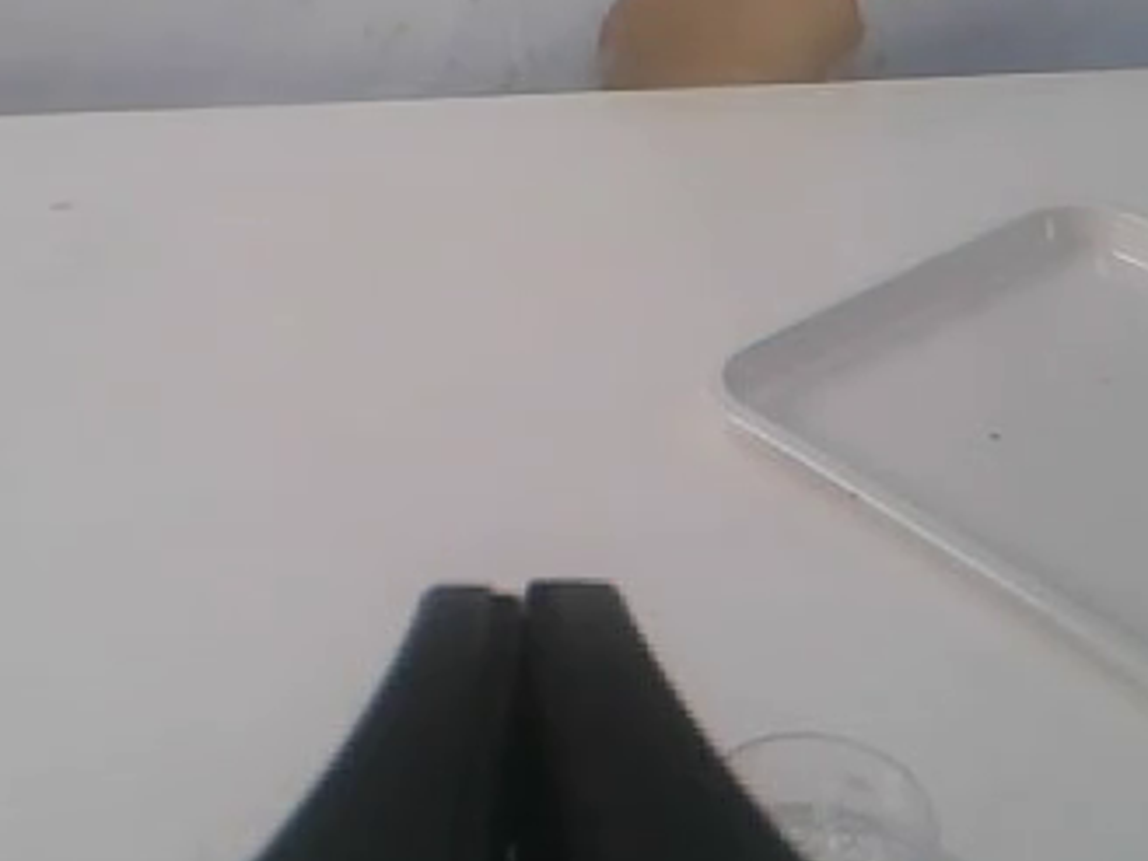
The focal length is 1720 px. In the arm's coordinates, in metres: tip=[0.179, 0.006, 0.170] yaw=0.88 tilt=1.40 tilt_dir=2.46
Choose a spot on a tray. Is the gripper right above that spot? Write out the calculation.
Tray: pixel (1132, 453)
Where the gripper would land: below the picture
Gap right in the picture ≈ 0.156 m
Gap up in the picture ≈ 0.285 m
Picture right, in the arm's axes = (cos(yaw), sin(yaw)) = (cos(0.88), sin(0.88)) = (0.637, 0.771)
Picture up, in the arm's axes = (-sin(yaw), cos(yaw)) = (-0.771, 0.637)
Move = gap right * picture right + gap up * picture up = 0.156 * (0.637, 0.771) + 0.285 * (-0.771, 0.637) = (-0.120, 0.302) m
Target = tip + move = (0.179, 0.006) + (-0.120, 0.302) = (0.059, 0.308) m
Length of the move = sqrt((-0.120)^2 + 0.302^2) = 0.325 m
Lined up (within 0.02 m)? 0.325 >= 0.02, so no
